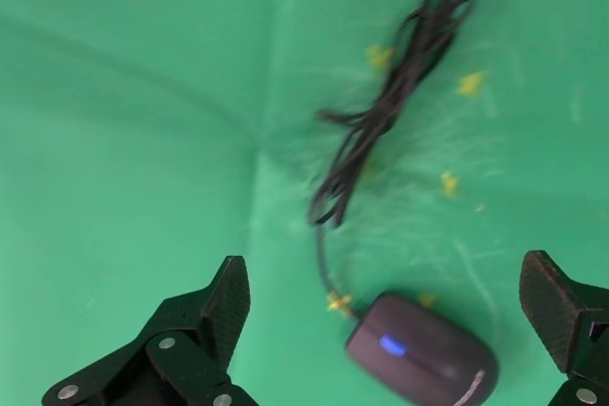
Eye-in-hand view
With the gripper opened to 40 mm, will the mouse fit between the fingers? Reply YES or NO. Answer: NO.
How far does the mouse extend at its longest? Answer: Around 106 mm, longest side.
How far does the mouse lie from the point of view of this shot? Answer: Approximately 290 mm.
